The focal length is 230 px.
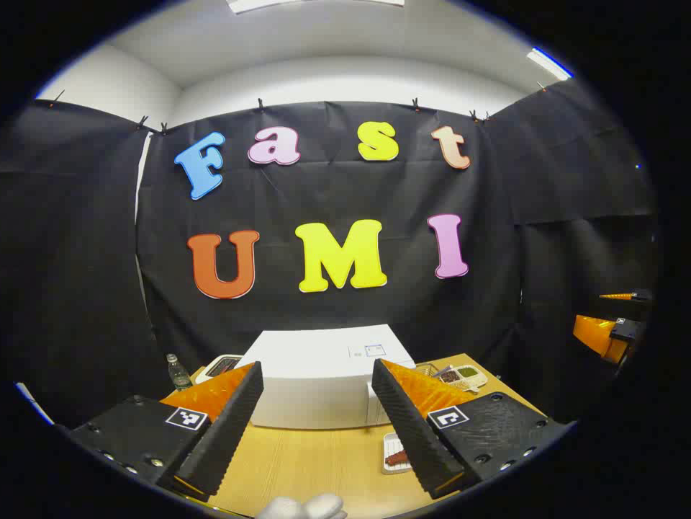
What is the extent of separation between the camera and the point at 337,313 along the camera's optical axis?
2.709ft

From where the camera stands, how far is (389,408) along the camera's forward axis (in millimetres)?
103

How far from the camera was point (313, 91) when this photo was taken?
83.4 centimetres

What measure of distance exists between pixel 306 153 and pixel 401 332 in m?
0.884

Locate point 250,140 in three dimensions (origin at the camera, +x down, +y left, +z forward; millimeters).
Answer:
(-574, 387, 792)

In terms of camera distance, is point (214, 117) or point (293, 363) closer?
point (293, 363)

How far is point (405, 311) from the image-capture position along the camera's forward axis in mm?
849

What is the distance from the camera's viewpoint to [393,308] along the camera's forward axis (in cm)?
84.7

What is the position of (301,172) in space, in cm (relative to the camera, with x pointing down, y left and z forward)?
(-38.3, 16.5, 82.2)

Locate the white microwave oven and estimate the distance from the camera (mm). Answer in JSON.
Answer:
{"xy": [324, 375], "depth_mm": 384}

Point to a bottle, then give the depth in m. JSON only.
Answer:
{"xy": [178, 372], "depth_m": 0.434}

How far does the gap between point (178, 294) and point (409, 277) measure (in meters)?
0.914

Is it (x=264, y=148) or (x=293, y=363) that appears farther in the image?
(x=264, y=148)

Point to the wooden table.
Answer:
[309, 461]

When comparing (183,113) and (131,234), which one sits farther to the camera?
(183,113)

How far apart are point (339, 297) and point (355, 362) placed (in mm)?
416

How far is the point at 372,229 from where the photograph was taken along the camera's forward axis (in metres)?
0.863

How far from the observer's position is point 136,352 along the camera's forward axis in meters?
0.568

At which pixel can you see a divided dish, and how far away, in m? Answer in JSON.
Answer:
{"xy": [463, 376], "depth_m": 0.586}

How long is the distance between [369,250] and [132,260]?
3.206 feet

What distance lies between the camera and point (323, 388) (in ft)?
1.254
